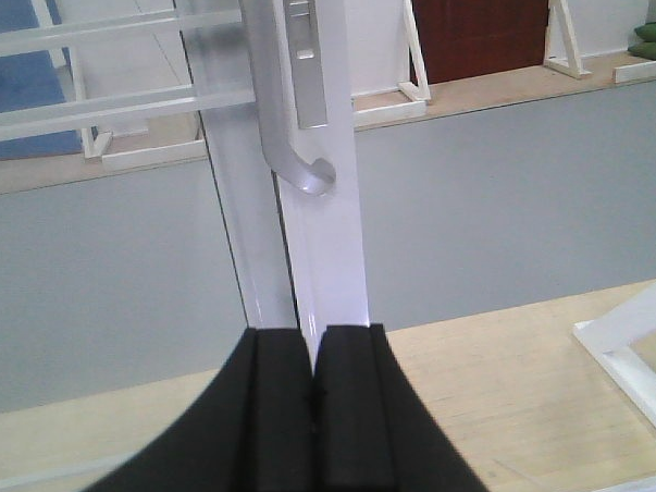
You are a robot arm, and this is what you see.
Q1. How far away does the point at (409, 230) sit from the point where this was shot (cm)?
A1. 190.0 centimetres.

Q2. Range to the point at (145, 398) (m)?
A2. 1.178 metres.

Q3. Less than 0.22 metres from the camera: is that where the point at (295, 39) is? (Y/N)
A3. N.

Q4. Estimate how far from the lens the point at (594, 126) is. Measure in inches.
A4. 98.6 inches.

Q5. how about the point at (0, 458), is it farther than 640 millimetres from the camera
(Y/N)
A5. Y.

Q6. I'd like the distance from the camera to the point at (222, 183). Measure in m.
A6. 0.474 metres.

